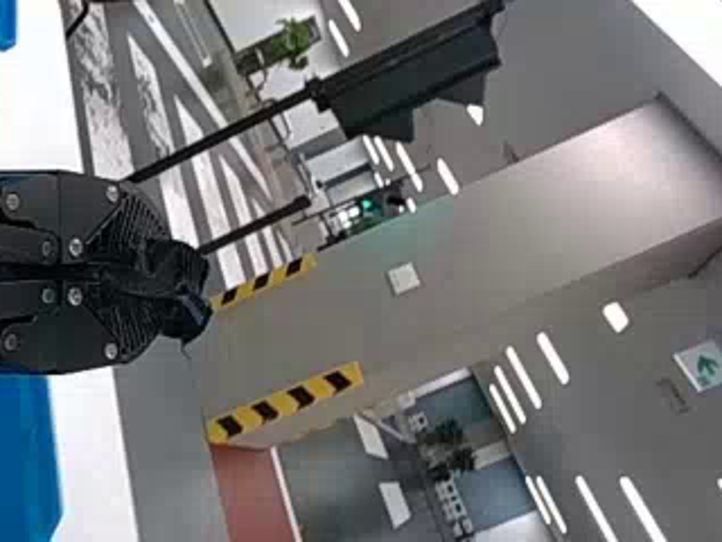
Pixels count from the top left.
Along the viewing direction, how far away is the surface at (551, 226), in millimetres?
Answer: 2361
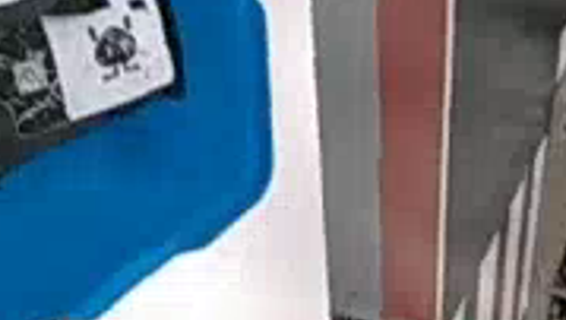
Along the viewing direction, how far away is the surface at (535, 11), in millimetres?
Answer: 5264
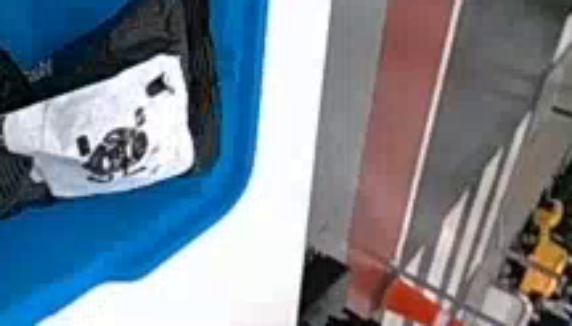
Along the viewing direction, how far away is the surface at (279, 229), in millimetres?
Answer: 511
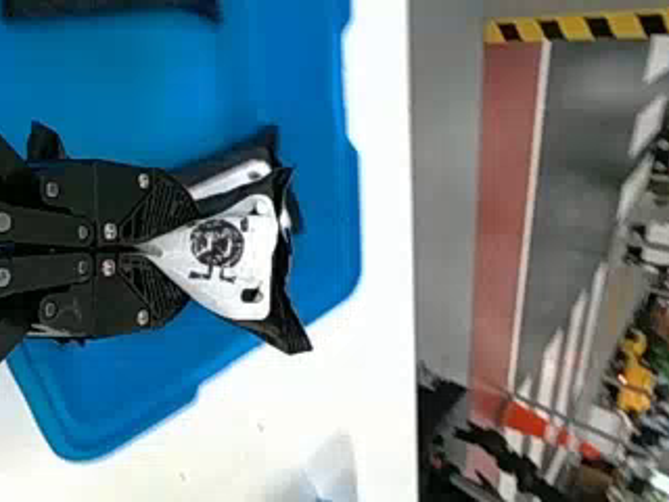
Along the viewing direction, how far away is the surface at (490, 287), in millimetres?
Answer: 3039
